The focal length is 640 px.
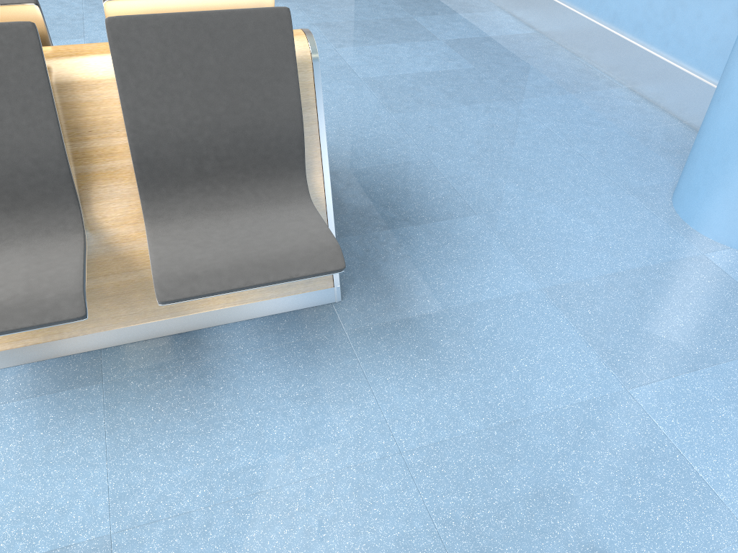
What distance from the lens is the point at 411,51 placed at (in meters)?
4.08

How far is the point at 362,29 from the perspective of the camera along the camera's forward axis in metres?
4.35

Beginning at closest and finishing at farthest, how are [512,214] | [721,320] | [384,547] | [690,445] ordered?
[384,547], [690,445], [721,320], [512,214]

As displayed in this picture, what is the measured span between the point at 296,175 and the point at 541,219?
1157 mm

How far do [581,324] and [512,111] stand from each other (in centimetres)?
167

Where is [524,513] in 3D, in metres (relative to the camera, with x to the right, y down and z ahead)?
(0.39, 0.59, 1.59)

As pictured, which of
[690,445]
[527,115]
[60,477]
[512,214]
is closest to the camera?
[60,477]

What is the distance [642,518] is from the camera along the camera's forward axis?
160 centimetres

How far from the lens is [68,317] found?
1513 millimetres

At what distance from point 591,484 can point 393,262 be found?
104 centimetres

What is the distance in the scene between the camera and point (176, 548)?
148 centimetres

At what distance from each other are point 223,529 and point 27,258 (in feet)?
2.81

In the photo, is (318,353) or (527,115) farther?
(527,115)

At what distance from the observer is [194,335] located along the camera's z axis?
2023mm

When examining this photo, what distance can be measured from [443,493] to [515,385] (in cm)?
45

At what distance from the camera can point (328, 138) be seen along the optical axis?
310cm

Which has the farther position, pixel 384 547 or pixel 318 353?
pixel 318 353

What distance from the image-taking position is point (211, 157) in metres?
1.84

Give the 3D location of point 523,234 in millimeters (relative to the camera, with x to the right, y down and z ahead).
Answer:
(616, -168, 2546)

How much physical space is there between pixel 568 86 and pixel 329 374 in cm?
265

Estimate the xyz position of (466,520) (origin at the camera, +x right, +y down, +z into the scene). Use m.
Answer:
(0.24, 0.60, 1.57)

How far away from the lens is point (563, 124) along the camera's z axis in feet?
11.0

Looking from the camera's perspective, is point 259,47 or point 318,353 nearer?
point 259,47
